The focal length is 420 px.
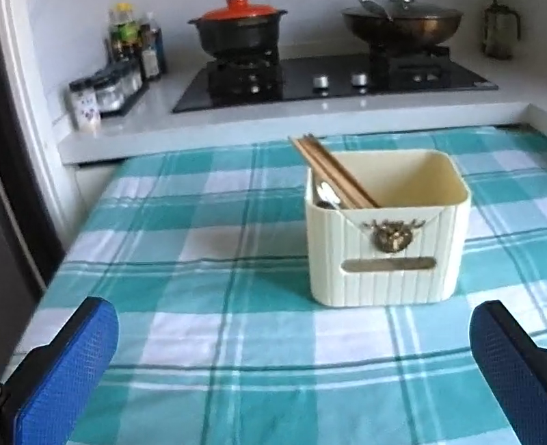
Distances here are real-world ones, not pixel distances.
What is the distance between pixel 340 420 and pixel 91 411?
0.235 metres

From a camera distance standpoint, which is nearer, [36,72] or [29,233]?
[36,72]

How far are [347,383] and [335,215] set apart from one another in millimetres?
157

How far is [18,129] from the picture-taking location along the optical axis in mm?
731

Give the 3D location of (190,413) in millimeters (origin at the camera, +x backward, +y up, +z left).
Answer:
(-356, -176, 77)

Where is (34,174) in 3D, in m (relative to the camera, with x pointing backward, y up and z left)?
(-0.786, 0.091, 0.505)

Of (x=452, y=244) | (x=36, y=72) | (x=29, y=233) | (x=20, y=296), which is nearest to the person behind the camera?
(x=452, y=244)

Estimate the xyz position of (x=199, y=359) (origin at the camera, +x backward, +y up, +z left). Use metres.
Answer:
(-0.411, -0.139, 0.075)

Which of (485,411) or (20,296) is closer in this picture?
(485,411)

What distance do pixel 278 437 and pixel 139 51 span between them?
1.142 metres

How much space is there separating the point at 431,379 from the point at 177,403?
0.236 metres

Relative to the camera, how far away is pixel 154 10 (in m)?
1.192

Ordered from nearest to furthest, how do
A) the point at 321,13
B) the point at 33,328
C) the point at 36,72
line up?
the point at 33,328 < the point at 36,72 < the point at 321,13

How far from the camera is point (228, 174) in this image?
2.455ft

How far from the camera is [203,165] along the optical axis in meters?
0.780

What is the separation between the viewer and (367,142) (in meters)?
0.790

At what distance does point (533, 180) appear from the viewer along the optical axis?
621mm

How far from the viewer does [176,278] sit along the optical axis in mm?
519

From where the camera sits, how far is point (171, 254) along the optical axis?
565 mm

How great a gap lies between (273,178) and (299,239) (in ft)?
0.615

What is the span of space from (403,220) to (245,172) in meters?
0.413

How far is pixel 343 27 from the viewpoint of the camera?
4.053 feet
